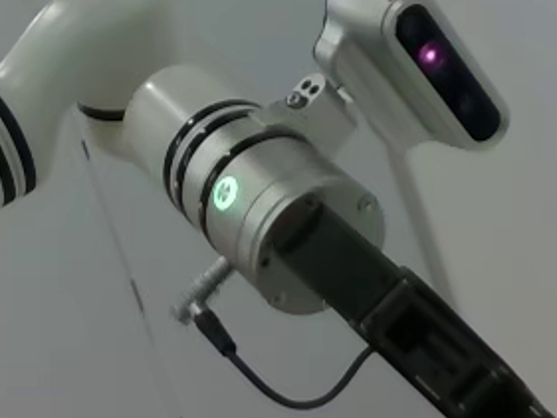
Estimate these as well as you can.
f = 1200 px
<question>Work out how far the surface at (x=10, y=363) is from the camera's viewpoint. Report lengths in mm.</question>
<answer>Roughly 1499mm</answer>
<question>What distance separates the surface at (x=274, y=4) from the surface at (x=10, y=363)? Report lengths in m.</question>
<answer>Roughly 0.562m</answer>
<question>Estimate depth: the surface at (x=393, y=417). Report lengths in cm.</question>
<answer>Roughly 155.6cm</answer>
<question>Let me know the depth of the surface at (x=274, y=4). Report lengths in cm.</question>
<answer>Roughly 151.4cm</answer>
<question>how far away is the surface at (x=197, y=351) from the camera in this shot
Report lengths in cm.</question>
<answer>Roughly 152.2cm</answer>
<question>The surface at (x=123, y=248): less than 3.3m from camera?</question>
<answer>Yes</answer>
